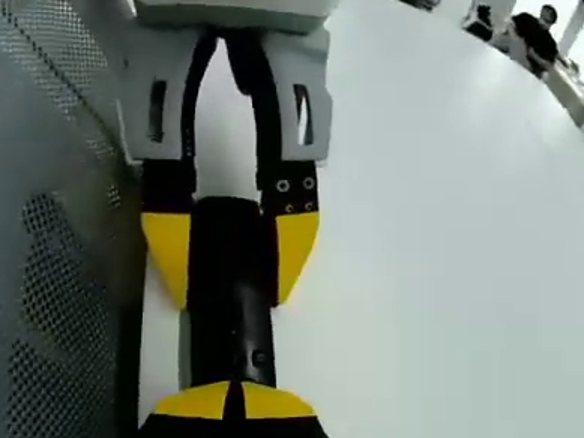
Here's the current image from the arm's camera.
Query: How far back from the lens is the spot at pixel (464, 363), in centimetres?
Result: 17.0 cm
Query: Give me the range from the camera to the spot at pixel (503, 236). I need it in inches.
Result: 9.6 in
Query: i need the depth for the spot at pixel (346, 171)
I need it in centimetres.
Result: 22.4 cm
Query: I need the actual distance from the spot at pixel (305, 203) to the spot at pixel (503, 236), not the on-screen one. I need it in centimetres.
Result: 21.5 cm
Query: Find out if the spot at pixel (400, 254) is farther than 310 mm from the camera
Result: no
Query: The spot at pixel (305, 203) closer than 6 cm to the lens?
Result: no
